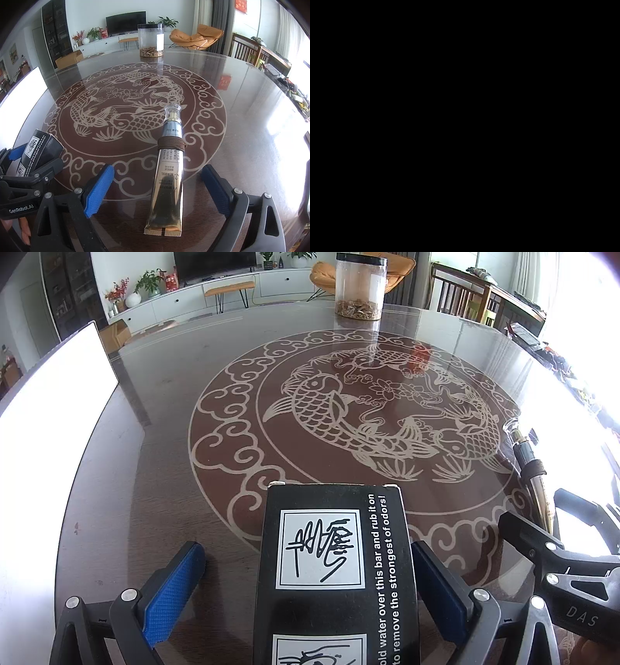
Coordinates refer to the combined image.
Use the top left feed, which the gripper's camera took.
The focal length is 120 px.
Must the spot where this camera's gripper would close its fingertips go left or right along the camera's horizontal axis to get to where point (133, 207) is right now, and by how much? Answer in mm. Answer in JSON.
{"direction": "left", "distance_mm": 23}

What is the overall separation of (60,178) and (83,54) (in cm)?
320.6

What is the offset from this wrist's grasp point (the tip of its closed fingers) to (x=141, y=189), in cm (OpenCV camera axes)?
(-1.6, 1.8, -2.3)

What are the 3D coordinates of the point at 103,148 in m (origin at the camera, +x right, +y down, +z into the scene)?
(-0.065, 0.019, 0.133)

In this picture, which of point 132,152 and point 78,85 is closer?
point 132,152

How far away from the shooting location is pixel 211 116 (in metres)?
0.164

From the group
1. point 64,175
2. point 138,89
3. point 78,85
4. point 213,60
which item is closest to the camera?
point 64,175

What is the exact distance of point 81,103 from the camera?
0.189 metres

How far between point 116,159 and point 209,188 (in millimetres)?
99

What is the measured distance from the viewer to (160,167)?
0.100 meters

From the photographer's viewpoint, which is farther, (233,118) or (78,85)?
(78,85)

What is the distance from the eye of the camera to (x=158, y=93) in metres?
0.198

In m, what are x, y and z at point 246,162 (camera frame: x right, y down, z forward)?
(0.113, 0.038, 0.117)

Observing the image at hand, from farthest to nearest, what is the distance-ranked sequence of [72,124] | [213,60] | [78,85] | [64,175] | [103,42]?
[103,42], [213,60], [78,85], [72,124], [64,175]

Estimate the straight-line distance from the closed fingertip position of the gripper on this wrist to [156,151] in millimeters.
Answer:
17

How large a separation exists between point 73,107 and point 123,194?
7.39 inches

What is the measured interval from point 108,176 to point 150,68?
261 mm

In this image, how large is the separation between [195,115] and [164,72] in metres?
0.144

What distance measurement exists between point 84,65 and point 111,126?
382 mm

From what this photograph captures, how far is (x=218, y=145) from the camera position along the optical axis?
134mm

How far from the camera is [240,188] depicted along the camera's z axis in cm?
9.9

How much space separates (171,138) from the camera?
114mm

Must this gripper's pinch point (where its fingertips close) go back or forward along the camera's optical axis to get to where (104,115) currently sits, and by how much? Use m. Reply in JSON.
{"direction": "forward", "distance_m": 0.038}

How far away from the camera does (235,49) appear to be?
55.99 inches

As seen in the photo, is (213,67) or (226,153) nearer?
(226,153)

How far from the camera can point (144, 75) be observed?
0.242 meters

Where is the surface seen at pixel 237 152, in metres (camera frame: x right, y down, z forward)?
(0.104, 0.025, 0.127)
